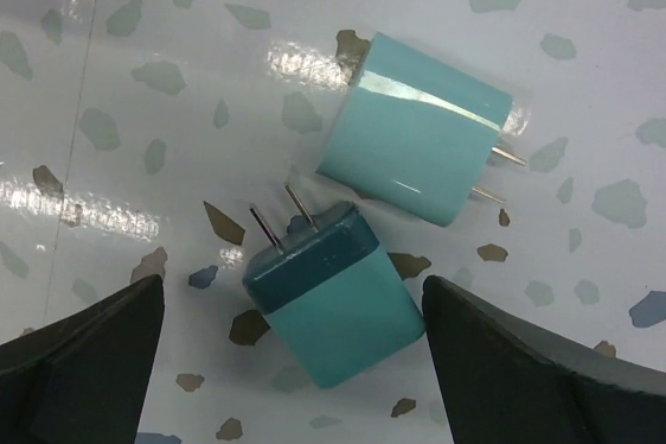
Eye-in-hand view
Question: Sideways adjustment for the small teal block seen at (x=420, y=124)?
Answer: 3.5 cm to the right.

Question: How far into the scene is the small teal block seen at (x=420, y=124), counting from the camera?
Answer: 12.5 cm.

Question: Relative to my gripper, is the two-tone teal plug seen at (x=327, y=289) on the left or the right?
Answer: Right.

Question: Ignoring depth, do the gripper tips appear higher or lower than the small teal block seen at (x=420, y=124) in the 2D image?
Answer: Lower.

